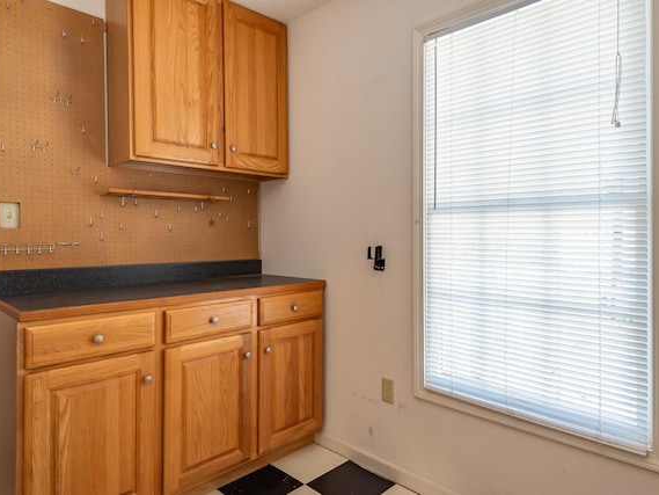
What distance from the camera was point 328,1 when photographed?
7.47 ft

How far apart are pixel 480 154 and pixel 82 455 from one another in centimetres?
182

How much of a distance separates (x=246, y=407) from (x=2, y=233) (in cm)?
127

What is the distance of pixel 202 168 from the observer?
2191 mm

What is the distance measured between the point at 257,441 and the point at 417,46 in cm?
190

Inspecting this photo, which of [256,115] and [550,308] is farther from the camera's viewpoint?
[256,115]

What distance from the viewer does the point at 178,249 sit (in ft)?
7.89

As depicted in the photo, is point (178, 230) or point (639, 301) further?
point (178, 230)

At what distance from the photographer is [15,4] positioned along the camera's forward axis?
1.91 meters

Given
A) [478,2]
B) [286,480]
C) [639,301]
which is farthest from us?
[286,480]

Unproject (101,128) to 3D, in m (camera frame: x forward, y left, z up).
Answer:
(2.13, 1.09, 0.57)

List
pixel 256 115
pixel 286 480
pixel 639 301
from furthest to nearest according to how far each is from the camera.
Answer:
pixel 256 115 > pixel 286 480 > pixel 639 301

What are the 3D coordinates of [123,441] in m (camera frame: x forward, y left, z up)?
(1.64, 0.76, -0.72)

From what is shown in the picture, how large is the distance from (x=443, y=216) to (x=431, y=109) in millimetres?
458

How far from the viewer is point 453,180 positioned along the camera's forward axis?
1786 mm

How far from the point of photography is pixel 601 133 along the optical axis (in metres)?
1.39

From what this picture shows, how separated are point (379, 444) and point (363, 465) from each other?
0.15 metres

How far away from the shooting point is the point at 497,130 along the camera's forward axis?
5.41 ft

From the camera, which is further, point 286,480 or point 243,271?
point 243,271

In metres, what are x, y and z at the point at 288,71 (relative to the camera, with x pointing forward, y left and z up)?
(2.52, 0.23, 1.01)

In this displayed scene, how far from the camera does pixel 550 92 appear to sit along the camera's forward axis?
151 centimetres

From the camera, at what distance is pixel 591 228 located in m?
1.42

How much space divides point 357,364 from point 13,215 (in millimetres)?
1675
